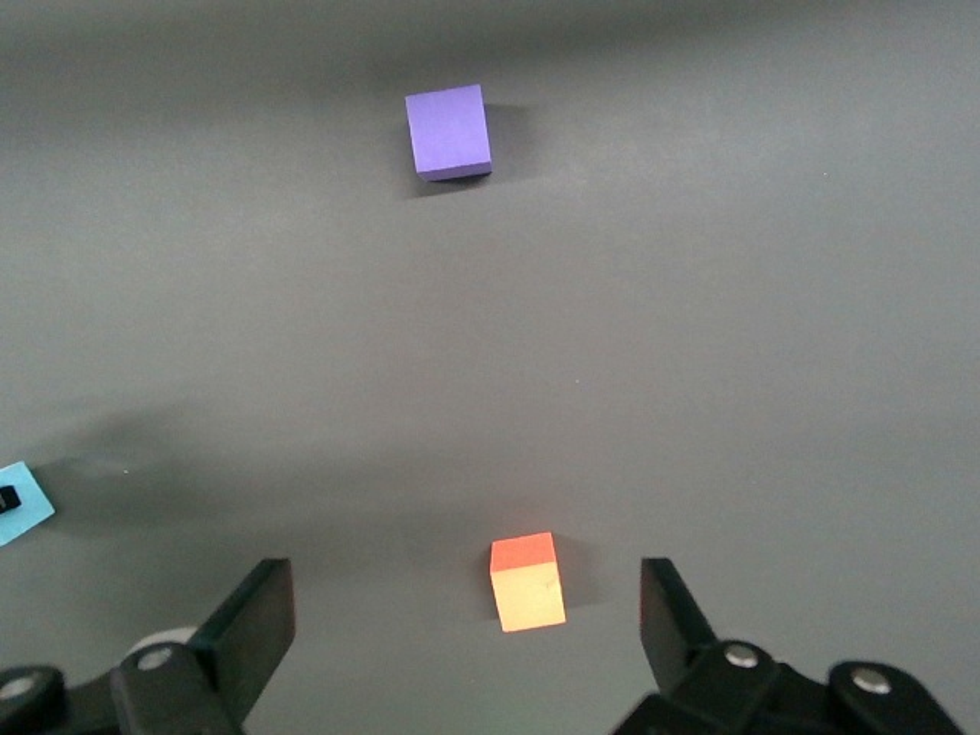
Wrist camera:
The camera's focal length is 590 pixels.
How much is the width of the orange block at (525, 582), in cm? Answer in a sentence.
The physical width of the orange block at (525, 582) comes out to 6.1 cm.
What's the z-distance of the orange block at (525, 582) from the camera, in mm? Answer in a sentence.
The orange block at (525, 582) sits 537 mm from the camera.
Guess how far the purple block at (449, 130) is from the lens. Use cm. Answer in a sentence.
The range from the camera to the purple block at (449, 130) is 47.4 cm.
